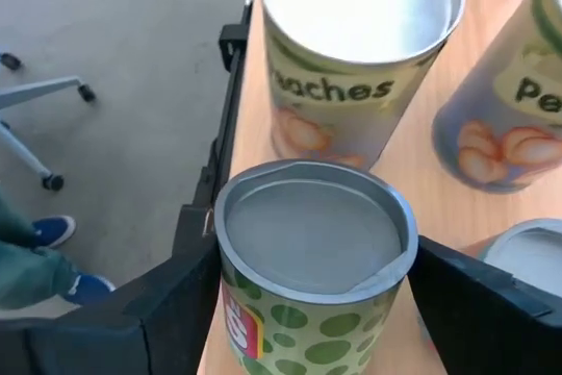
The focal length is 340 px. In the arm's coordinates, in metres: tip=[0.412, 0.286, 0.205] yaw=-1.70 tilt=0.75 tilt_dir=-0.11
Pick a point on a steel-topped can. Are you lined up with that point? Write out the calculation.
Steel-topped can: at (530, 114)
Where the gripper would land if lowered straight down: (318, 247)
Offset right in the picture ≈ 0.086 m
Offset up in the picture ≈ 0.054 m
Picture right, in the arm's axes = (cos(yaw), sin(yaw)) = (cos(-1.70), sin(-1.70)) = (-0.129, -0.992)
Picture up, in the arm's axes = (-sin(yaw), cos(yaw)) = (0.992, -0.129)
Move = offset right · picture right + offset up · picture up = 0.086 · (-0.129, -0.992) + 0.054 · (0.992, -0.129) = (0.042, -0.092) m
New position = tip + move = (0.412, 0.286) + (0.042, -0.092) = (0.454, 0.194) m
Length of the move = √(0.042² + (-0.092)²) = 0.101 m
Lined up (within 0.02 m)? 0.101 ≥ 0.02, so no
